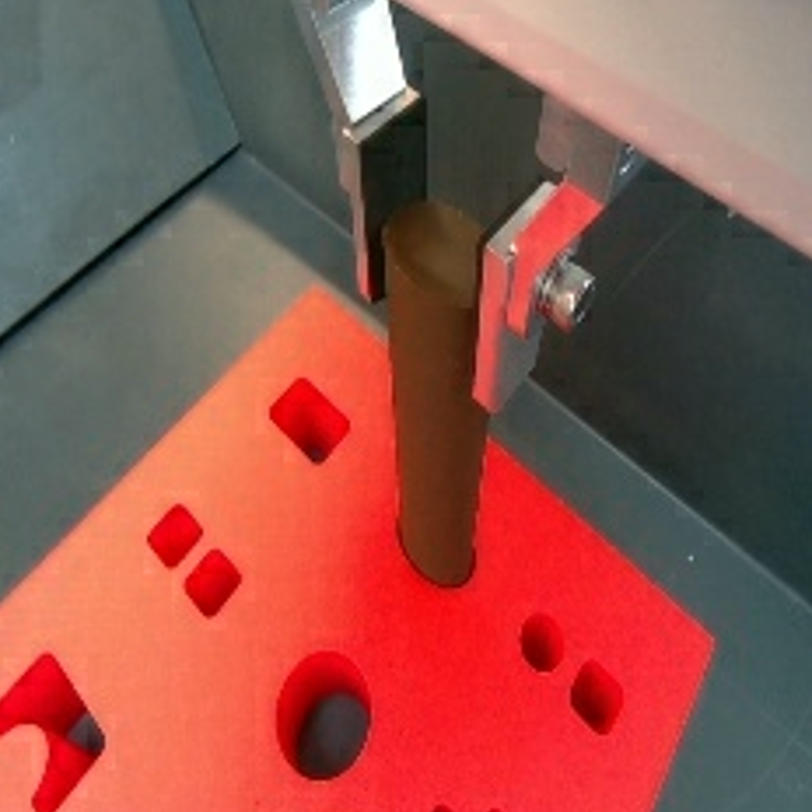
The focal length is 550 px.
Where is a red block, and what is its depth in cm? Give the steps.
Location: (540, 705)
Opposite edges: (22, 586), (652, 586)
Size in the image = 652 − 22 = 630 px
Physical size ≈ 25.9 cm
Distance = focal length × physical size ÷ size in the image = 550 × 25.9 ÷ 630 = 22.6 cm
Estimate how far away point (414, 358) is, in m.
0.15
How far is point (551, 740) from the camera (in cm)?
20.3
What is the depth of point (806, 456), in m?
0.25
